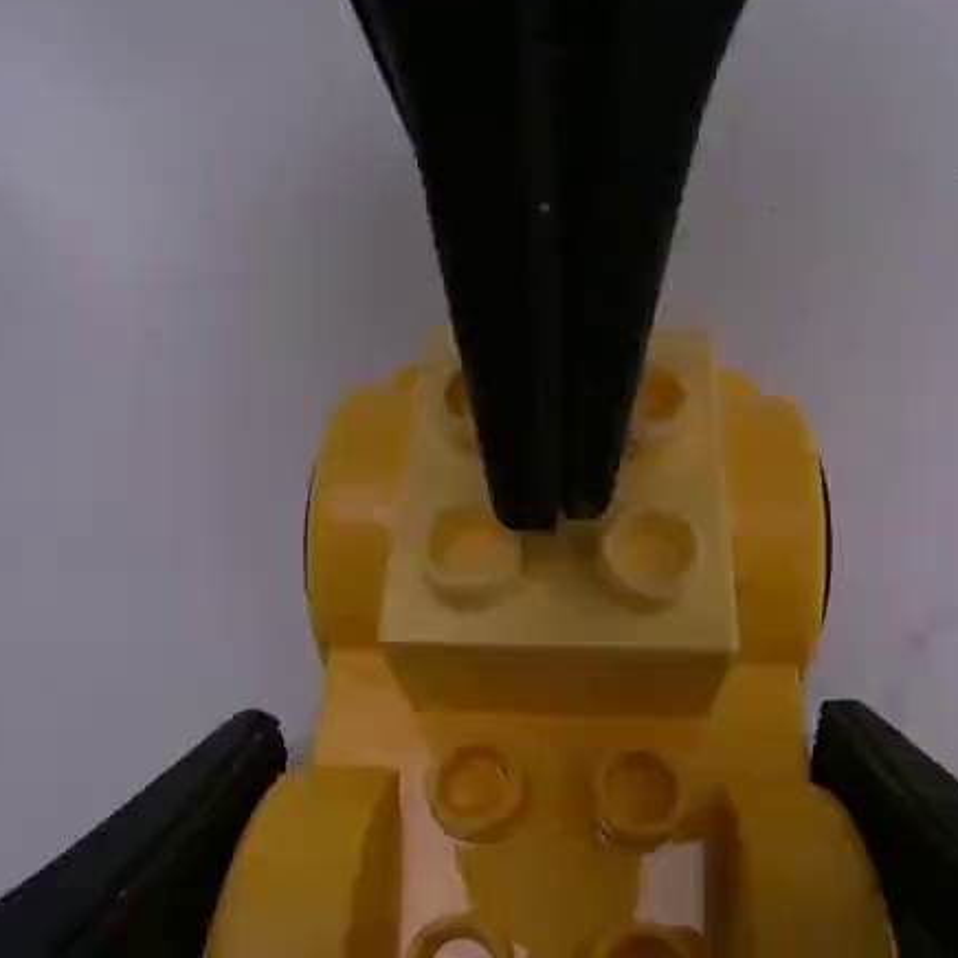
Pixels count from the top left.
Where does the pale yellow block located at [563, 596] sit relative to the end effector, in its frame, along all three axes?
0.0 in to the right, 1.2 in up, 0.4 in back.
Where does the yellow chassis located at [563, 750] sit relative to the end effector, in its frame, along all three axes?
0.0 in to the right, 0.4 in up, 0.4 in back.
